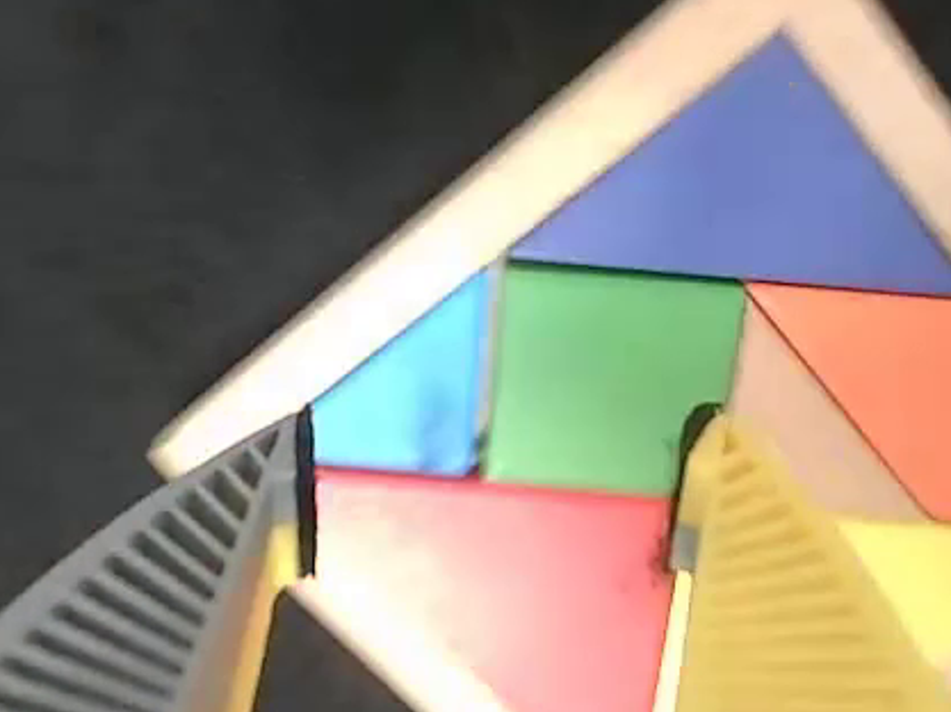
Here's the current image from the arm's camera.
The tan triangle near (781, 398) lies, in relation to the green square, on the right side of it in the image.
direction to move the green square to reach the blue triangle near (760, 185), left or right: right
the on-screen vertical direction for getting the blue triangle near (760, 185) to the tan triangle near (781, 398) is down
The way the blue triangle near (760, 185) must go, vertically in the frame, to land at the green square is down.
